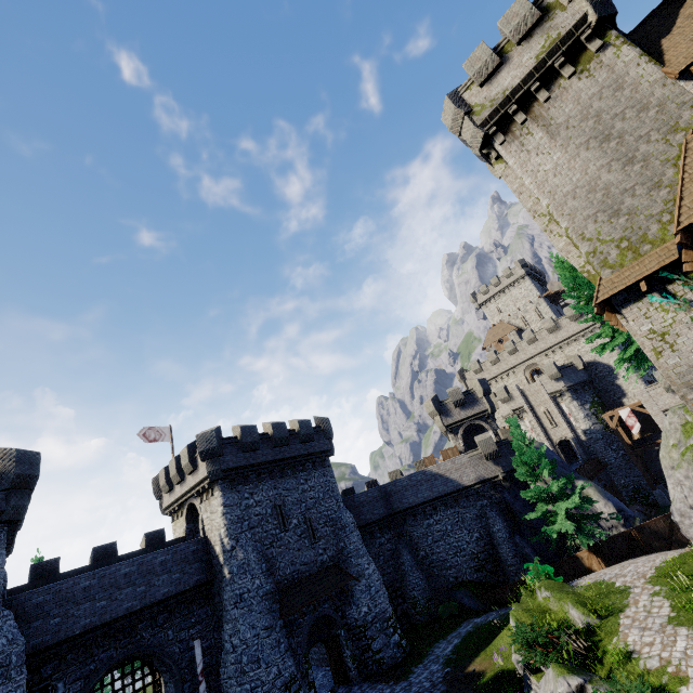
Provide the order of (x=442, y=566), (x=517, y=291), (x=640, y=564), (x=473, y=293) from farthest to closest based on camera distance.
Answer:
1. (x=473, y=293)
2. (x=517, y=291)
3. (x=442, y=566)
4. (x=640, y=564)

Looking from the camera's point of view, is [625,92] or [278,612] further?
[278,612]

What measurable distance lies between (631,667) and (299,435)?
849 inches

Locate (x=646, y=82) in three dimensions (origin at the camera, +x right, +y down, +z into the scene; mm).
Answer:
(12202, -10707, 14070)

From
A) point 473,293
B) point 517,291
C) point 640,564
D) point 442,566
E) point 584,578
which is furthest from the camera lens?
point 473,293

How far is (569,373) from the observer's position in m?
43.3

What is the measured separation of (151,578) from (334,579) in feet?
37.1

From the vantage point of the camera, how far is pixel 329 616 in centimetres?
2297

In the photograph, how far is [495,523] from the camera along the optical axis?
94.6ft

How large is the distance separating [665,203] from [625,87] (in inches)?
217

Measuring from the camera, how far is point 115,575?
19.4m

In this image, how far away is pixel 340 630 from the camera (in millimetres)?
22797

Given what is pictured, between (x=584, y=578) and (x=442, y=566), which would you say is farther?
(x=442, y=566)

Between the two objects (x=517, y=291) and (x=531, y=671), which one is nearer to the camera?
(x=531, y=671)

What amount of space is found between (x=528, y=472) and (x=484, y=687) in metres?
13.2

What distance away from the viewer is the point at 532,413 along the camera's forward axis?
45.0 meters

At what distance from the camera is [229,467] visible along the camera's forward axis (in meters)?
23.2

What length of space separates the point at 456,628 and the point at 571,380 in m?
31.6

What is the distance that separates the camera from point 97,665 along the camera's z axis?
17.6 meters

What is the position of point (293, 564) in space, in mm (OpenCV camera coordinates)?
(-3503, 14552, 23109)

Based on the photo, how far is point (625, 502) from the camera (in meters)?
35.7

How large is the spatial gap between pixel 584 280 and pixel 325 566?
26.6 m

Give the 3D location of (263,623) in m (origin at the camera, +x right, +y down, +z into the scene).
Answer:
(-4.67, 15.59, 19.53)
